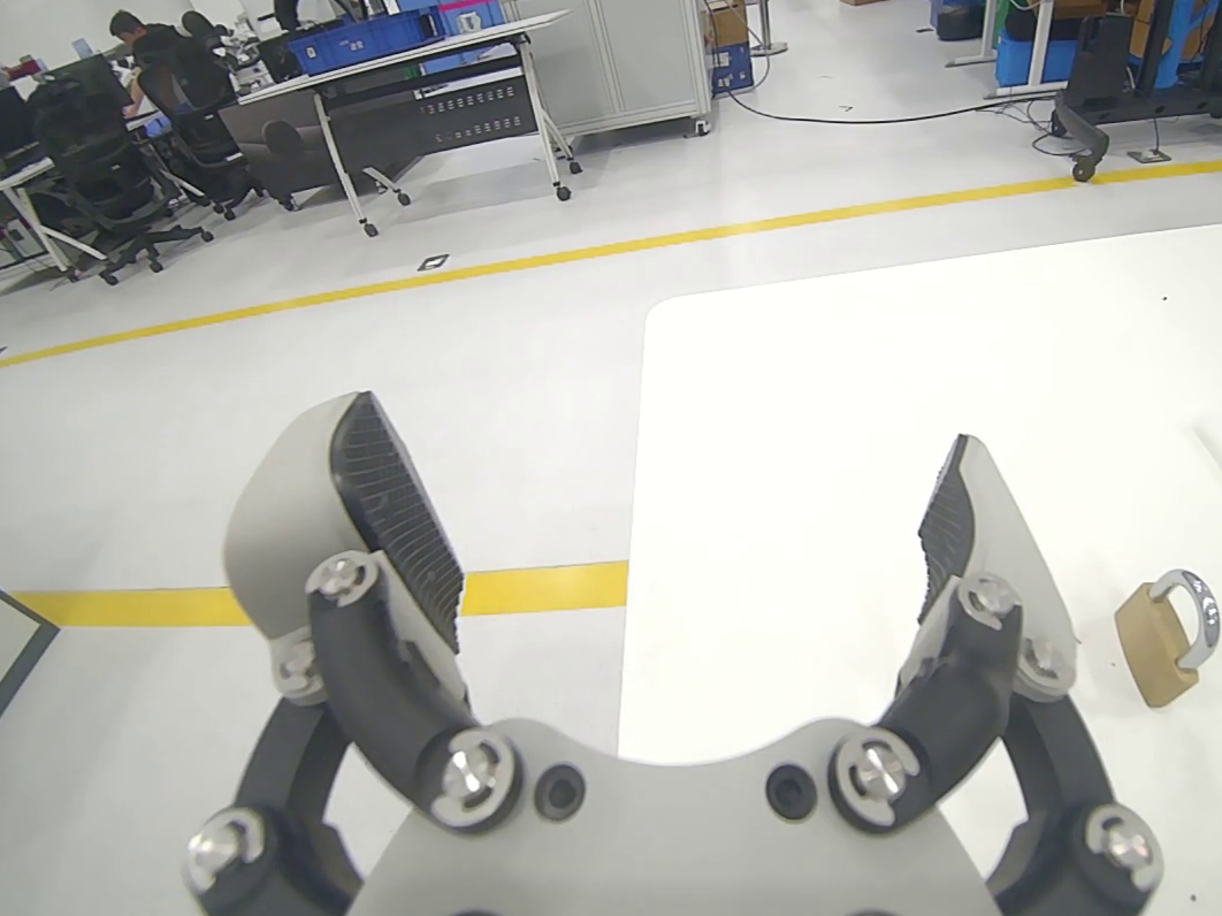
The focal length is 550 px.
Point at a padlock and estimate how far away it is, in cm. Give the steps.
Pixel: (1165, 640)
Edge pixels: (1148, 584), (1195, 683)
Size in the image = √((1195 − 1148)² + (683 − 584)²) = 110 px
Real size ≈ 4.3 cm
Distance = focal length × real size ÷ size in the image = 550 × 4.3 ÷ 110 = 21.5 cm
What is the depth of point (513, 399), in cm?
155.3
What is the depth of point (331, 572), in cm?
8.0
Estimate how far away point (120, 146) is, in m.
2.485
